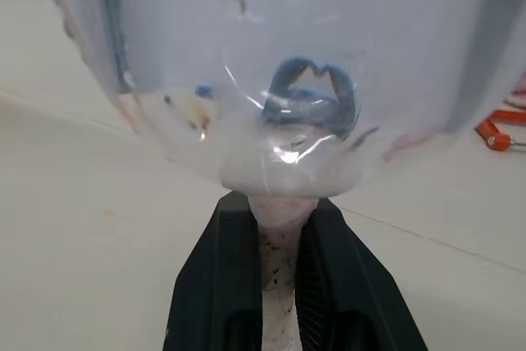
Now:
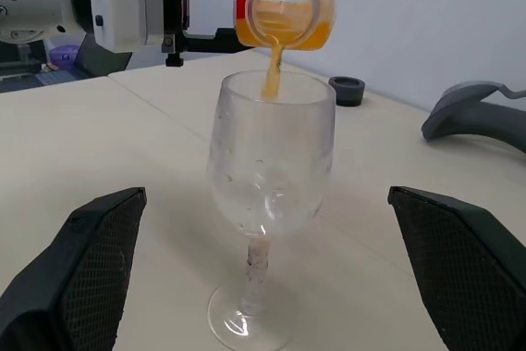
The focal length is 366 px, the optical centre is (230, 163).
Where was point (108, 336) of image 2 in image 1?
on the gripper
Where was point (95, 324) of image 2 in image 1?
on the gripper
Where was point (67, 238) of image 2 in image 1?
on the gripper
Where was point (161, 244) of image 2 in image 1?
out of view
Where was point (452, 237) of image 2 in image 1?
on the gripper
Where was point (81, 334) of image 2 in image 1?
on the gripper
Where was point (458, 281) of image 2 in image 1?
on the gripper
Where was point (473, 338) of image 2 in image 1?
on the gripper
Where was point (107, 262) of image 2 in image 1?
on the gripper
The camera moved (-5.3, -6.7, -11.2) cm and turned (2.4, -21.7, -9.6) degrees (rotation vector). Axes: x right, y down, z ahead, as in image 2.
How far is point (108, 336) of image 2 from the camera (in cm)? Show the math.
Match in image 1: it moves with the camera, so can't triangulate
Depth by eye ≈ 7.4 cm
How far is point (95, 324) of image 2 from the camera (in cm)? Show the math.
Match in image 1: it moves with the camera, so can't triangulate
Depth by eye ≈ 6.8 cm
